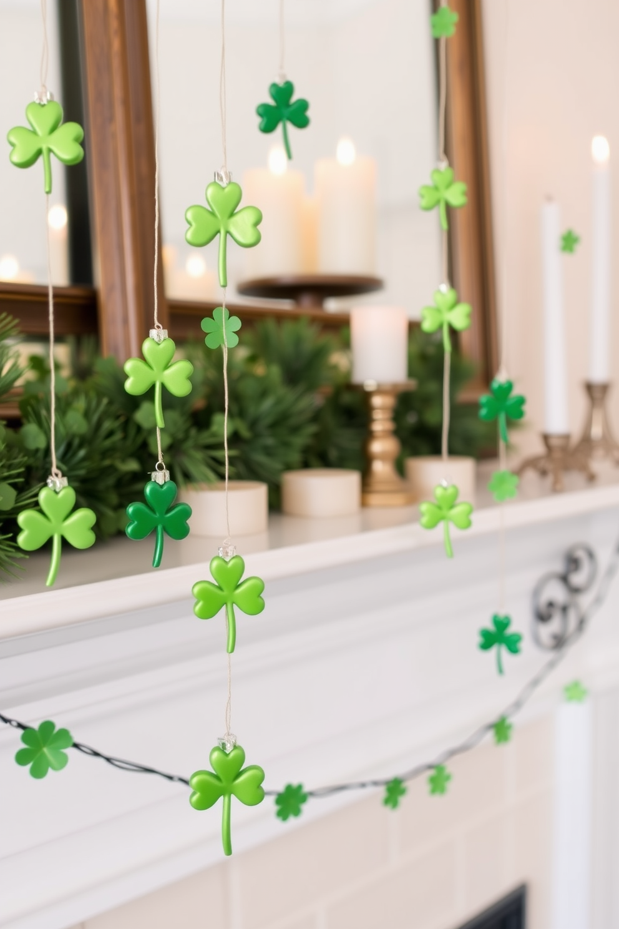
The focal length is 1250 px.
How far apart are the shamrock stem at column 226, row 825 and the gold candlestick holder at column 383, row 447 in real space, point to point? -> Approximately 45 cm.
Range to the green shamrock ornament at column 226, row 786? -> Approximately 82 cm.
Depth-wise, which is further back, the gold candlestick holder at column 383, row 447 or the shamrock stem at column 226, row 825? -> The gold candlestick holder.
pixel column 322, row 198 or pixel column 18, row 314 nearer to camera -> Pixel column 18, row 314.
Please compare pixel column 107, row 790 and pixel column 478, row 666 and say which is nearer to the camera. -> Pixel column 107, row 790.
